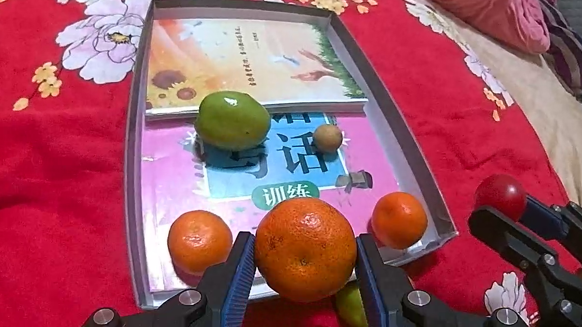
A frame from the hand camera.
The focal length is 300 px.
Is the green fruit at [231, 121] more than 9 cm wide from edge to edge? Nope.
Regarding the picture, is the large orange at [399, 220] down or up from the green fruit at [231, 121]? Down.
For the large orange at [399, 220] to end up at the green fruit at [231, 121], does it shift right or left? Left.
